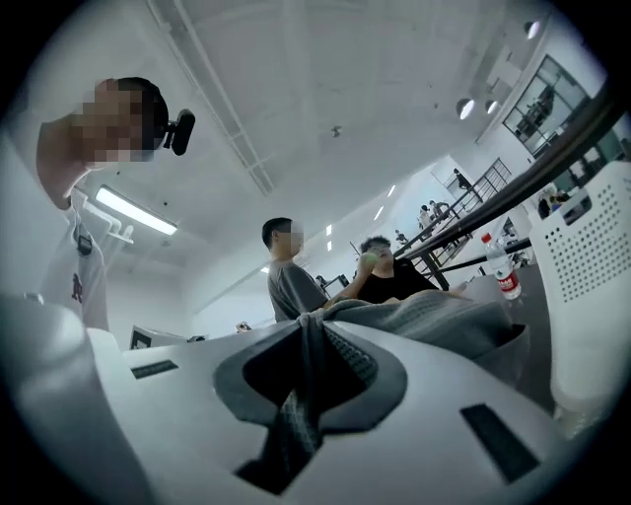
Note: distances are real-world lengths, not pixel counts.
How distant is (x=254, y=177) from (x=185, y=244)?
1.966m

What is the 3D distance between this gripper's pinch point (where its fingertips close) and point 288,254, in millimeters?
725

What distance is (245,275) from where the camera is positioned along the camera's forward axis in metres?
2.564

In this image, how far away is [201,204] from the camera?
2145mm

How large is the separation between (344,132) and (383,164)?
1035 mm

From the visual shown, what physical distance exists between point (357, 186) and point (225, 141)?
2348 millimetres

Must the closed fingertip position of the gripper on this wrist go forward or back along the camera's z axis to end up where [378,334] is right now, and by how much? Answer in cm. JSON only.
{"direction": "back", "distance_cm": 3.1}

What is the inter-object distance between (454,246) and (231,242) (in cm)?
512.0

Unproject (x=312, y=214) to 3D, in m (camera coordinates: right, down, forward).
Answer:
(-0.102, -0.622, 2.663)

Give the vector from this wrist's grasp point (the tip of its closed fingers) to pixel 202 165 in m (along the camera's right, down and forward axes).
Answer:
(-1.662, -1.263, 1.554)

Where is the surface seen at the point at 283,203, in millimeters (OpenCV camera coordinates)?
(-653, -858, 2728)

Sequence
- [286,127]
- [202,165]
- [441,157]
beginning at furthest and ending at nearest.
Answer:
[441,157], [286,127], [202,165]

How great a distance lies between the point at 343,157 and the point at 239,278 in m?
3.218

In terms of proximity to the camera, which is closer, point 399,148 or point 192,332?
point 192,332

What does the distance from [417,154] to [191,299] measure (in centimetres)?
603.1

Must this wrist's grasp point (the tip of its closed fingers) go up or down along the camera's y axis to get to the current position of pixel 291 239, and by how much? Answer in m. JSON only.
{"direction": "up", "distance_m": 0.106}

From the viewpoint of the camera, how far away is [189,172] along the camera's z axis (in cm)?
160.5

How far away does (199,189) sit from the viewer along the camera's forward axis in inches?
75.63

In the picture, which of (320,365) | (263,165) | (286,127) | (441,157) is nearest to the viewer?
(320,365)

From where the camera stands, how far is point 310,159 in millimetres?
2804

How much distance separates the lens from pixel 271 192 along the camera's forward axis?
2.822 metres

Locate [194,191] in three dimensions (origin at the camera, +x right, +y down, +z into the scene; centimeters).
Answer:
(-196.5, -90.7, 188.3)

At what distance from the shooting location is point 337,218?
2.606m

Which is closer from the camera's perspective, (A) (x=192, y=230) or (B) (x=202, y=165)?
(B) (x=202, y=165)

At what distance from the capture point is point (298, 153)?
2.523 m

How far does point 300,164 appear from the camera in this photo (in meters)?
2.787
